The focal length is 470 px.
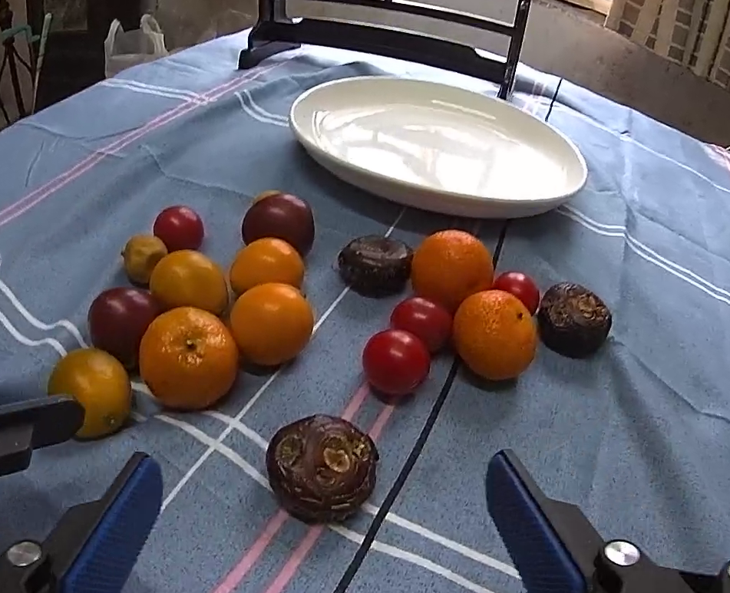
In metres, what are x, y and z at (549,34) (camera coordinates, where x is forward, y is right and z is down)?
(1.026, 0.489, -0.682)

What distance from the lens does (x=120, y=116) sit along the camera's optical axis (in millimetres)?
420

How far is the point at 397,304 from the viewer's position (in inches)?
9.32

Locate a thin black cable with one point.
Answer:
[416,449]

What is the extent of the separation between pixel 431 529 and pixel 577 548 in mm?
102

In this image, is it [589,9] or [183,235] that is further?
[589,9]

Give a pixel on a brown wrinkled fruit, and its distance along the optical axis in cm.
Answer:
(323, 469), 16.1 cm

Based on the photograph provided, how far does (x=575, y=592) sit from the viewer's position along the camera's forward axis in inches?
2.53

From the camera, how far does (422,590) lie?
144 millimetres

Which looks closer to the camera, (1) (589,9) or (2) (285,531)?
(2) (285,531)

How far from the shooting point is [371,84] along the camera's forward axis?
45.7 cm

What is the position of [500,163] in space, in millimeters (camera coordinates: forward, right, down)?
(400, 122, -120)

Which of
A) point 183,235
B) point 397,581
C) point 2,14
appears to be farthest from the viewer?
point 2,14

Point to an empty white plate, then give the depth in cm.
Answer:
[438, 146], 40.8 cm

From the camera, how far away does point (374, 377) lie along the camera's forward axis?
20.5cm

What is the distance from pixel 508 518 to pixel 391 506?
0.269 ft

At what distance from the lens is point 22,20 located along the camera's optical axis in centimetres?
138.2

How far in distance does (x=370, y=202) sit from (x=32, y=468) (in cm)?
27.1

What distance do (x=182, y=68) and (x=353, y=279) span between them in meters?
0.461

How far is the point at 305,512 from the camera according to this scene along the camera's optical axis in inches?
6.10
